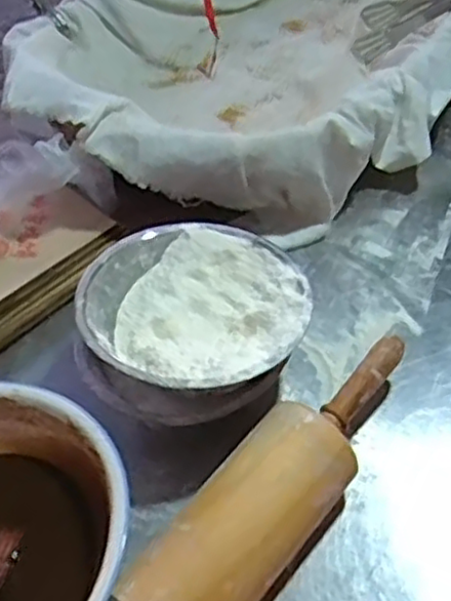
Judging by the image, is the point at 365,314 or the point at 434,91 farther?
the point at 434,91

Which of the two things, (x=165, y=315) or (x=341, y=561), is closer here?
(x=341, y=561)

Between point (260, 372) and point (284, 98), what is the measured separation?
0.48m

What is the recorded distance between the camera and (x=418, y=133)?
2.523ft

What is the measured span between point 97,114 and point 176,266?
0.17m

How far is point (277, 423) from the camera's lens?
0.56 m

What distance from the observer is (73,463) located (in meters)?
0.60

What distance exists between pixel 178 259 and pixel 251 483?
0.754ft

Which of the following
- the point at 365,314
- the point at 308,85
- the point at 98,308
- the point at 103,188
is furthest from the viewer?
the point at 308,85

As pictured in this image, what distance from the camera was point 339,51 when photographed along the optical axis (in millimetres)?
933

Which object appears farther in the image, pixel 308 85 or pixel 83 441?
pixel 308 85

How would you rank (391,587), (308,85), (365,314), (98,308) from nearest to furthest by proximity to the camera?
(391,587) < (98,308) < (365,314) < (308,85)

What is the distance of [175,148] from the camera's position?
0.71 meters

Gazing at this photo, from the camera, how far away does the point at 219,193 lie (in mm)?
740

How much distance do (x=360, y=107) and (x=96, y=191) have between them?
0.30 meters

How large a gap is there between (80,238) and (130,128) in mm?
130

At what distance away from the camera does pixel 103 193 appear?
0.80m

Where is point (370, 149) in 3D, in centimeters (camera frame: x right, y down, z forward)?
(14.9, -15.5, 73.8)

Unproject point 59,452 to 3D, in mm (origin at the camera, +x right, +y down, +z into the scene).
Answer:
(-130, 120, 606)

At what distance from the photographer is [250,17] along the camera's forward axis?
1.00m

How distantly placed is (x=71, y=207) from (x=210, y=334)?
264 mm

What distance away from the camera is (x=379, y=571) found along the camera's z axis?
558mm

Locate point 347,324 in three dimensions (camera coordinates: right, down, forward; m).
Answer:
(0.117, 0.023, 0.700)
